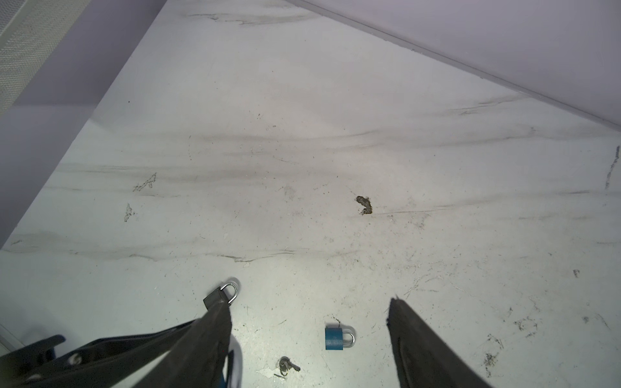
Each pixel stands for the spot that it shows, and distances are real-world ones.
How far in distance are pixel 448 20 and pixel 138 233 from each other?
0.60 meters

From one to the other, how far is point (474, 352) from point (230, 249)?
37.3 centimetres

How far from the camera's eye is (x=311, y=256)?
1.100 ft

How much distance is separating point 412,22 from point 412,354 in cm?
45.8

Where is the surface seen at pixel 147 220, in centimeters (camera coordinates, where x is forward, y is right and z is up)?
(36.7, -26.9, -5.1)

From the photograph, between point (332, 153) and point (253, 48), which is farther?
point (253, 48)

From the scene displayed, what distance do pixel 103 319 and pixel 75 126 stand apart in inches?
13.50

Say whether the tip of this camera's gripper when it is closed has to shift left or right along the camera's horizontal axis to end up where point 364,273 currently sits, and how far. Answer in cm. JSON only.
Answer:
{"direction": "right", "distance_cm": 8.6}

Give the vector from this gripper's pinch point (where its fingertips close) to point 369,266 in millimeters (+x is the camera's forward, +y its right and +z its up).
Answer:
(232, 95, -60)

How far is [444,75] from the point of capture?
0.38 metres

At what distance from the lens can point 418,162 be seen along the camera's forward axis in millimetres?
350

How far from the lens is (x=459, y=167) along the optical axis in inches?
13.55

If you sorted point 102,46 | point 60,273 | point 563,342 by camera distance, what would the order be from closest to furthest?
point 563,342 < point 60,273 < point 102,46

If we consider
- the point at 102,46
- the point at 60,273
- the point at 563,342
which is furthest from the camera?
the point at 102,46

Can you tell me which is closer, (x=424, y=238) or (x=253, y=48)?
(x=424, y=238)

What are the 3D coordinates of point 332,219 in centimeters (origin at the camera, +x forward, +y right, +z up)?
(34.4, 4.1, -4.7)

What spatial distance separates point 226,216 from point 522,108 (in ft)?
1.67

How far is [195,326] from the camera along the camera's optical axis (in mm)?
78

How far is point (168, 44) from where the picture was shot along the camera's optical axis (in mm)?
431

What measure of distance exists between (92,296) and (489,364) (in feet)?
1.96

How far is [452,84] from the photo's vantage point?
0.37 m

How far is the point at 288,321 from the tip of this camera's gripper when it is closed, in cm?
26.4

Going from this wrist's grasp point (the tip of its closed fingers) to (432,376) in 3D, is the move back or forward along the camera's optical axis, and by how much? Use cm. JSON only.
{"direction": "back", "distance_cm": 3.0}

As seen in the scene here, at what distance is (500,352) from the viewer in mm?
295

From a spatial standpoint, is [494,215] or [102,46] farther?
[102,46]

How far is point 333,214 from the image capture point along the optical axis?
0.34 meters

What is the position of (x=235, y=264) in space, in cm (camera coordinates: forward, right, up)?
(34.2, -11.2, -11.2)
